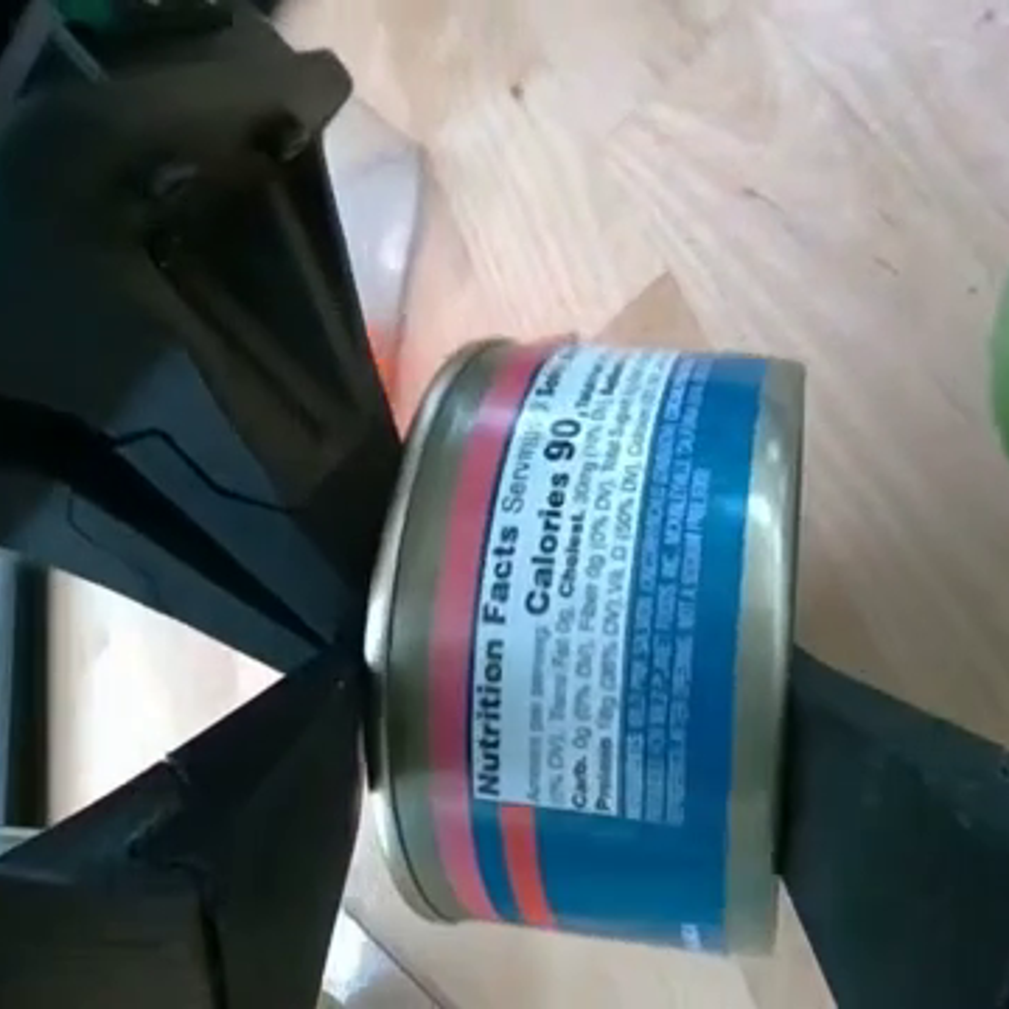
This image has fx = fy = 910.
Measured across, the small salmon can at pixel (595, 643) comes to 0.041 m.
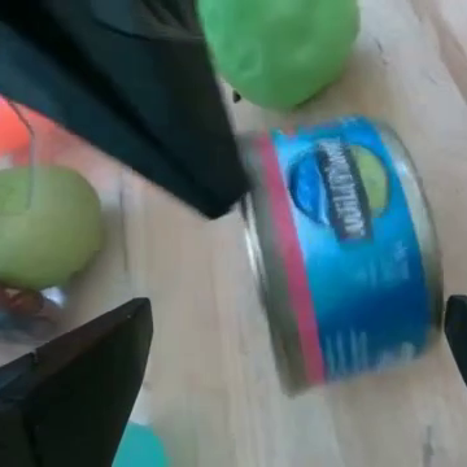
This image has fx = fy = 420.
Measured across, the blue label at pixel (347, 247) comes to 0.028 m.
